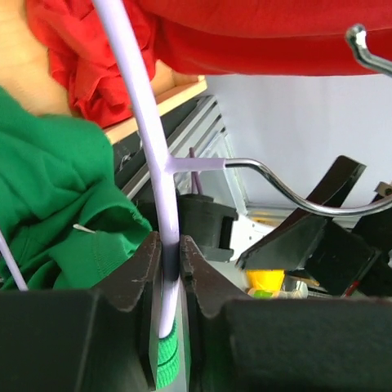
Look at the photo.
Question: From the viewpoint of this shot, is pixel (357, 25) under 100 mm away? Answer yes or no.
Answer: No

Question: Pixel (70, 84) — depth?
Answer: 344 mm

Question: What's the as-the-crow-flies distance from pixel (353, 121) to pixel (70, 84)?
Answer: 467 mm

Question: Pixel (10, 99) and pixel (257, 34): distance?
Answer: 217 mm

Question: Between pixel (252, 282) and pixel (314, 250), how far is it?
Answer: 568 mm

